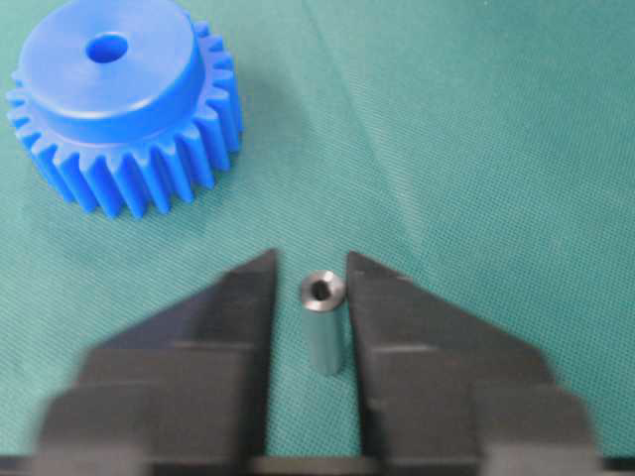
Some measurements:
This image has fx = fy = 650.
### What distance is the spot at (282, 432) from the camera at, in meters? Format: JSON
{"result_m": 0.190}

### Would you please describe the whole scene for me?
A bright blue toothed gear with a raised round hub and a central hole rests on a green surface at the upper left. Near the lower middle, a small silvery cylindrical piece stands between two dark, blurry gripper fingers that reach in from the bottom edge.

### Which of the spot at (431, 75) or the shaft located at (323, 321) is the shorter distance from the camera? Format: JSON
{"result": "shaft located at (323, 321)"}

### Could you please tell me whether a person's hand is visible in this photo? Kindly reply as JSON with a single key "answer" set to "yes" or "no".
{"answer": "no"}

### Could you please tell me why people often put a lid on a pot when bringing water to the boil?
A lid keeps the heat and steam in, so the water boils sooner.

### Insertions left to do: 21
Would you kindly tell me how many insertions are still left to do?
There are 21 insertions left to do.

### How much distance separates the camera from the spot at (528, 143), in meters? Format: JSON
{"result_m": 0.241}

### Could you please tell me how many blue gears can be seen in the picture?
There is one blue gear in the picture.

